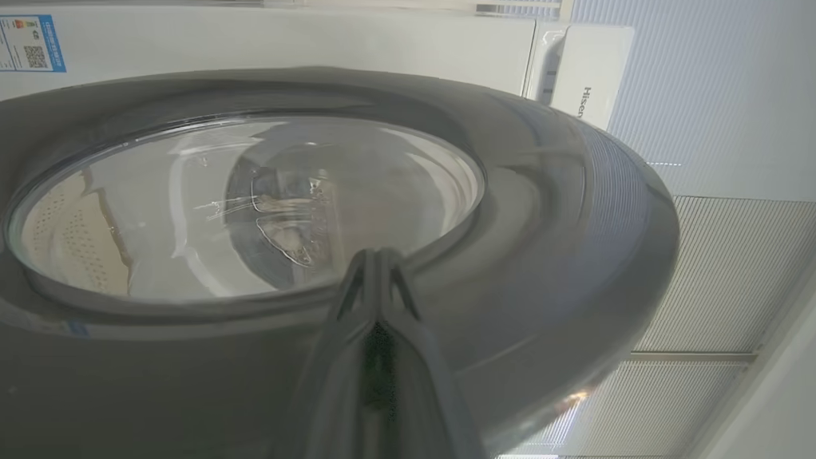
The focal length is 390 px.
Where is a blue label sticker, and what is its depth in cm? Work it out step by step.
Position in the image: (18, 44)
Edges: (17, 71), (18, 15)
Size in the image = sqrt((18 - 17)^2 + (71 - 15)^2) = 56 px
Actual size ≈ 7.1 cm
Depth = focal length * actual size / size in the image = 390 * 7.1 / 56 = 49.4 cm
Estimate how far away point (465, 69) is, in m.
0.43
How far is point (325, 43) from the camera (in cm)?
43.2
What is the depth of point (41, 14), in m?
0.45
